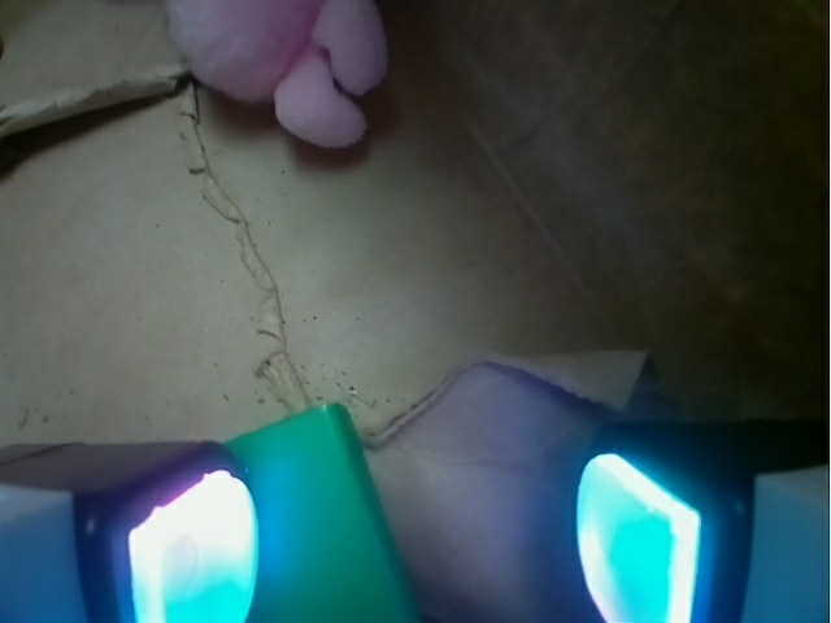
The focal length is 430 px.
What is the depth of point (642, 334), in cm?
9.2
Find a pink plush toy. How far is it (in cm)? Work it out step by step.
Position in the image: (304, 55)
Opposite edges: (194, 73), (383, 73)
Size in the image = 383 - 194 = 189 px
Physical size: about 4.2 cm
Depth = focal length * physical size / size in the image = 430 * 4.2 / 189 = 9.6 cm
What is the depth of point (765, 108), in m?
0.066
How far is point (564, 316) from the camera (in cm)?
9.6
